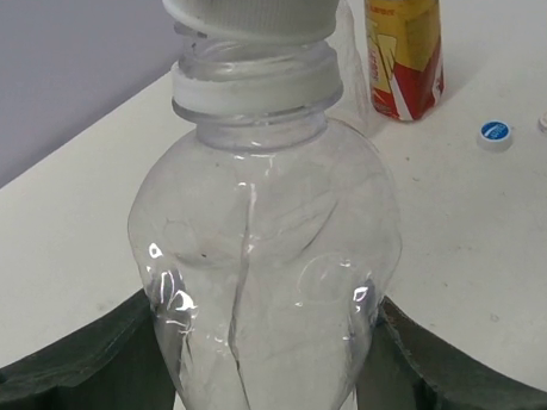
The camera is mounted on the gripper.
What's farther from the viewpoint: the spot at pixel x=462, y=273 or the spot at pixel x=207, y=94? the spot at pixel x=462, y=273
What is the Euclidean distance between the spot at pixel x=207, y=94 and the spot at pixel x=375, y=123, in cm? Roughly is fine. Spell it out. forty-nine centimetres
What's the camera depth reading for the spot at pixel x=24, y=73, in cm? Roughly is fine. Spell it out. sixty centimetres
